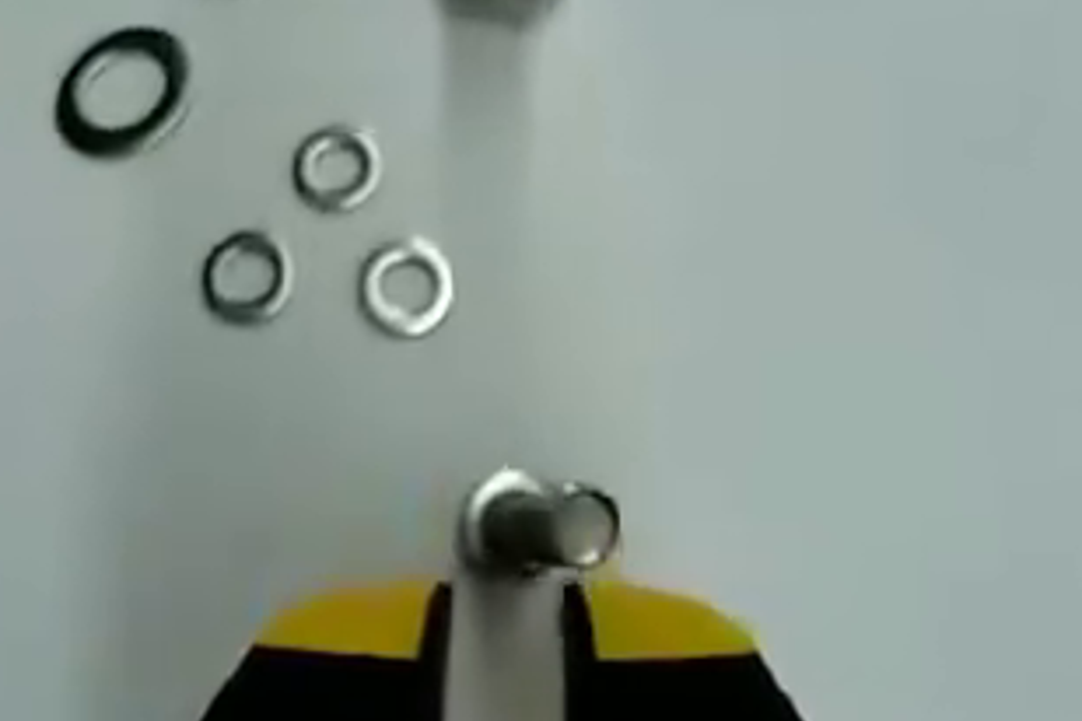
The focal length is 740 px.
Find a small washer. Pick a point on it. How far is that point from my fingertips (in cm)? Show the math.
Where the fingertips would meet: at (503, 596), depth ≈ 12.5 cm
Small washer: at (407, 323), depth ≈ 14.0 cm
Ahead = object depth - fingertip depth = 14.0 - 12.5 = 1.5 cm
Right of the fingertips ≈ -1.8 cm
Down from the fingertips ≈ -4.9 cm
Straight-line distance = sqrt(ahead^2 + right^2 + down^2) = sqrt(1.5^2 + (-1.8)^2 + (-4.9)^2) = 5.4 cm
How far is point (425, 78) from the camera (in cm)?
16.1
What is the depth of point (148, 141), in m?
0.150
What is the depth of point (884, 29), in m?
0.181
